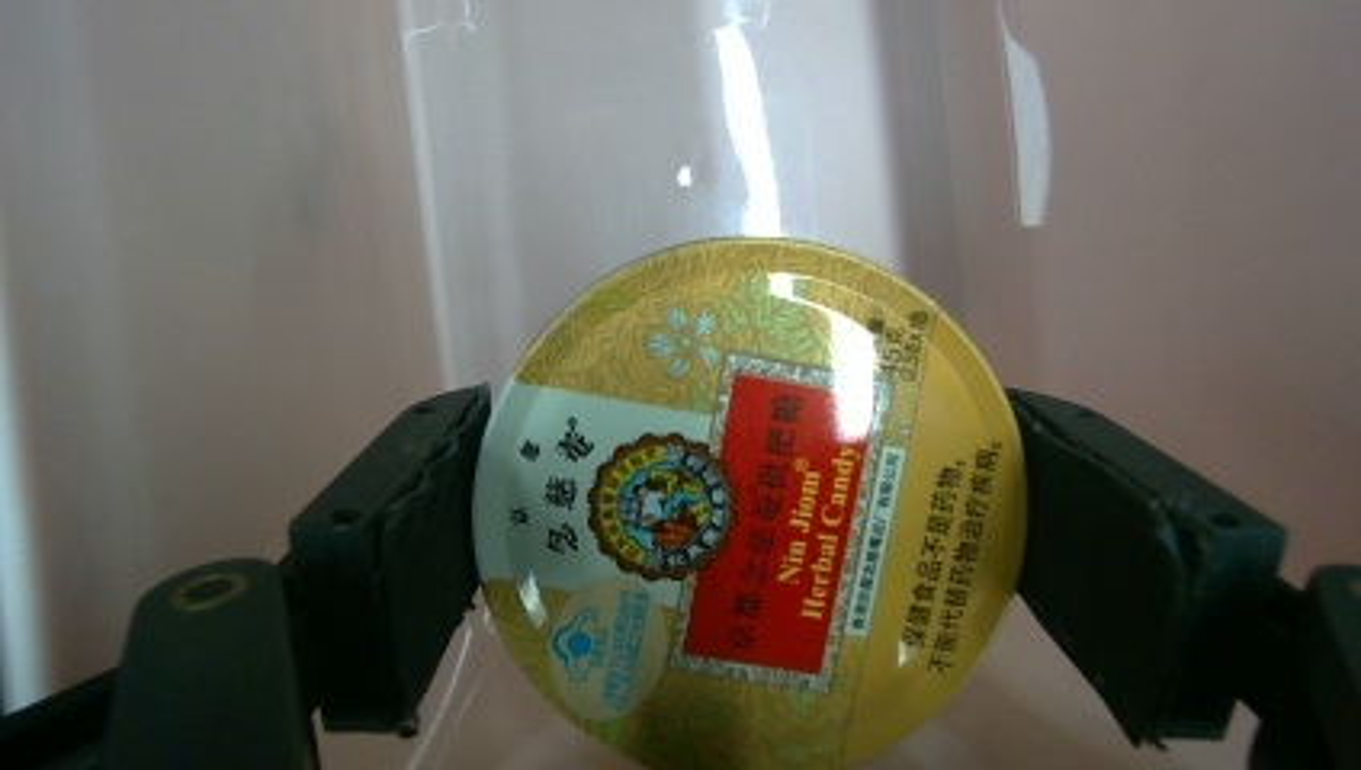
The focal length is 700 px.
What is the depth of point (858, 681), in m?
0.086
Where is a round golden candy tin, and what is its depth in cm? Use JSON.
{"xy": [749, 521], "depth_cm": 8.3}
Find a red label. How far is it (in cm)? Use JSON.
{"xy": [762, 601], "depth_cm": 8.5}
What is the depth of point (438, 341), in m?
0.184
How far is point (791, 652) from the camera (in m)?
0.085
